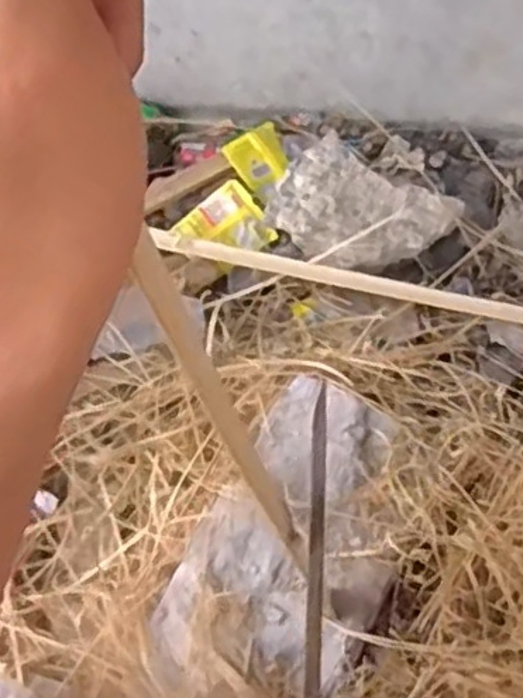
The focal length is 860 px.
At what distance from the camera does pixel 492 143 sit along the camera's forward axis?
1.234 m

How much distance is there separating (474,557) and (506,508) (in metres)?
0.067

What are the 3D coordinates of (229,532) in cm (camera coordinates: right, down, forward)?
(-3.0, 18.0, 85.4)

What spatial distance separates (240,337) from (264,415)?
15.5 centimetres

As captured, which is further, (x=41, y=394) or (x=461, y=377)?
(x=461, y=377)

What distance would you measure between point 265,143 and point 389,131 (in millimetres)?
181

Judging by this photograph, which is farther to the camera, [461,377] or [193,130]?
[193,130]

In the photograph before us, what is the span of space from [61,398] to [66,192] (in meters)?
0.070

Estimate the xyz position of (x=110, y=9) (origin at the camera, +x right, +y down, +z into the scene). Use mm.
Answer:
(-39, -88, 230)

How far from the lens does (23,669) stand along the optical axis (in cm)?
84.6

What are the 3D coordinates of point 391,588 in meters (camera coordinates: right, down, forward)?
(0.128, 0.236, 0.840)

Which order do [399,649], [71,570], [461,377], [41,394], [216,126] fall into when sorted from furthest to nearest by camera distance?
[216,126]
[461,377]
[71,570]
[399,649]
[41,394]

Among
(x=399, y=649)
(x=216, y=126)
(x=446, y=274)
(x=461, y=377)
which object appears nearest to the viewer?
(x=399, y=649)

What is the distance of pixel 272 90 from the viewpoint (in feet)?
3.969

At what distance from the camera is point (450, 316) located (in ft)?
3.600

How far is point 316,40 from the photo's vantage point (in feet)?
3.736

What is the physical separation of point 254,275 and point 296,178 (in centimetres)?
13.7

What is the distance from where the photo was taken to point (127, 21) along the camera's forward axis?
0.783ft

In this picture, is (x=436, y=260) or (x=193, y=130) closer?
(x=436, y=260)

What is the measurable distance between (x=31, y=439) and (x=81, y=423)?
748mm

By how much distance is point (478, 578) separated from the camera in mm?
809

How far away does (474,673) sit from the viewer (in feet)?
2.529

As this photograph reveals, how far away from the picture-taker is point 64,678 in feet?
2.768
